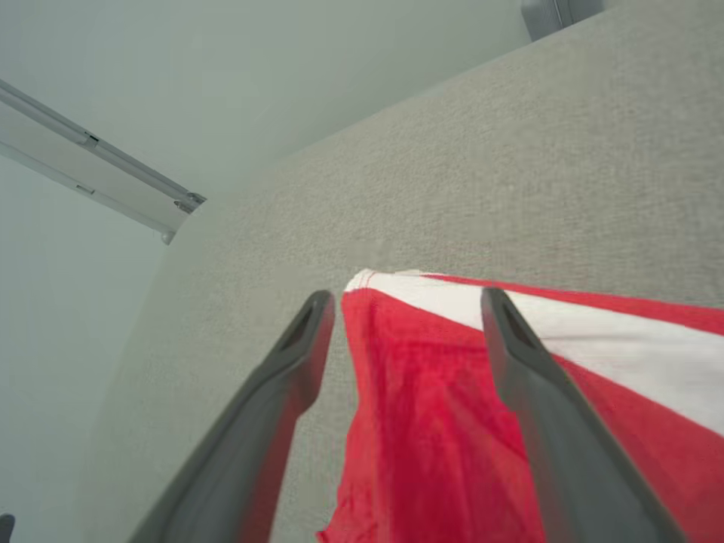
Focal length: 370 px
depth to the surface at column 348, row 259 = 29.1 centimeters
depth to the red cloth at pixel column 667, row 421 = 12.5 centimeters
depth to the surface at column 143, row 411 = 41.0 centimeters
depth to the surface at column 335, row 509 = 20.6 centimeters
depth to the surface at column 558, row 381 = 7.2 centimeters
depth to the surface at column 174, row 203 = 97.1 centimeters
